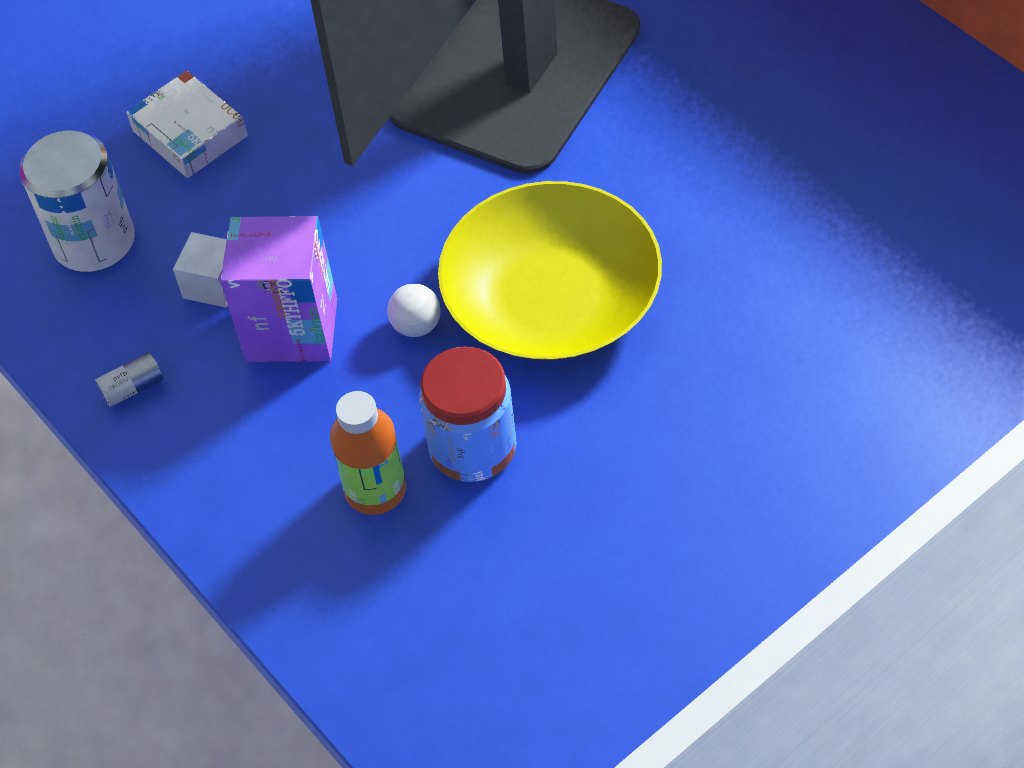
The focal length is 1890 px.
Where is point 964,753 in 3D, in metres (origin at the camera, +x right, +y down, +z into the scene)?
(0.419, 0.342, 1.747)

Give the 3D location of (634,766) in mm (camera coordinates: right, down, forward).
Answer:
(74, 232, 1146)

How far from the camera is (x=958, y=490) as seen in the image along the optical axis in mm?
1239

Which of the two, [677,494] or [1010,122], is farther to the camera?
[1010,122]

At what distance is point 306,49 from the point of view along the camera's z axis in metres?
1.787

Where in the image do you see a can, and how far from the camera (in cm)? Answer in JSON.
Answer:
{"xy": [78, 200], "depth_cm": 157.1}

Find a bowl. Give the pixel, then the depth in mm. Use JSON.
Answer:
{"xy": [550, 270], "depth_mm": 1616}

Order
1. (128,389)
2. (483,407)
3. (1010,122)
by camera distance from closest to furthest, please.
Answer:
(483,407) < (128,389) < (1010,122)

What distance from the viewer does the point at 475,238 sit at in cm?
161.6

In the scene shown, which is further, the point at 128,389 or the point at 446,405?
the point at 128,389

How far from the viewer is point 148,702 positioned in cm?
217.6

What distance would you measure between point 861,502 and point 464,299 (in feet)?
1.215

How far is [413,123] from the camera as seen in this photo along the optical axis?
1712mm

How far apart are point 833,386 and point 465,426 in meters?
0.314

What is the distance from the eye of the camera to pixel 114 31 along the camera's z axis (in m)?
1.817

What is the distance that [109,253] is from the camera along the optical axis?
163.7 centimetres

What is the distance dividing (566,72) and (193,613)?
0.865m

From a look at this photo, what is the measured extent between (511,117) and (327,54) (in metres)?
0.332

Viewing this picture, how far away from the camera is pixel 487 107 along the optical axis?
1.718 m
